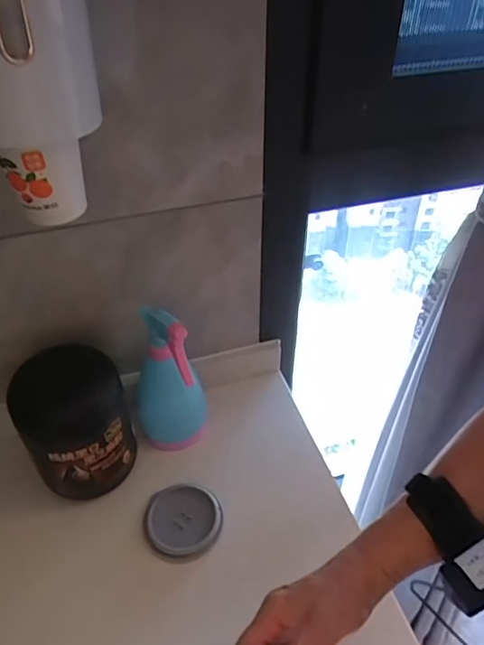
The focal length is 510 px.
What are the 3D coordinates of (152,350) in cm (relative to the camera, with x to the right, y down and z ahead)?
(-9.6, 3.0, 54.3)

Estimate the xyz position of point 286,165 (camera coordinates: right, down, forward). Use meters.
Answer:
(0.046, -0.163, 0.526)

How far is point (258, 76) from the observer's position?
45.8cm

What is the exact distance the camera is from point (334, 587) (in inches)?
14.90

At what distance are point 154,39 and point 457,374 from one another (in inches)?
20.17

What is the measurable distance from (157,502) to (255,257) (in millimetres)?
296

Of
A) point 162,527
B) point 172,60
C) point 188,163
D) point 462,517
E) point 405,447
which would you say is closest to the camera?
point 462,517

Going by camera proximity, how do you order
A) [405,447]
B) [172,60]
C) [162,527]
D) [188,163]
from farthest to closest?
1. [405,447]
2. [162,527]
3. [188,163]
4. [172,60]

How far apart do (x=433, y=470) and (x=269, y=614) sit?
17.3 centimetres

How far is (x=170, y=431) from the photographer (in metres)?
0.626

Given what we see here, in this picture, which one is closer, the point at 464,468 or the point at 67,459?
the point at 464,468

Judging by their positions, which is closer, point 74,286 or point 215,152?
point 215,152

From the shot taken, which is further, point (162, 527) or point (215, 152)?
point (162, 527)

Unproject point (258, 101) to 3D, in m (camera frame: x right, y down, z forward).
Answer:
(0.016, -0.206, 0.473)

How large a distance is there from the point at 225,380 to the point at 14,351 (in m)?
0.263

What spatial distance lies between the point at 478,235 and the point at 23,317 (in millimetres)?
498

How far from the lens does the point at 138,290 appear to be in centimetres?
57.2

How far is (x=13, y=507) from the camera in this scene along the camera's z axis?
0.577 m

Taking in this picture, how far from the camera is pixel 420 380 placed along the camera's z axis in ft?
2.214

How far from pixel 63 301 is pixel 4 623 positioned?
1.124 ft

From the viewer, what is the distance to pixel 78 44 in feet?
1.124

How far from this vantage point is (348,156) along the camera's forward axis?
1.788 ft

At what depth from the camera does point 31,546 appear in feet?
1.853
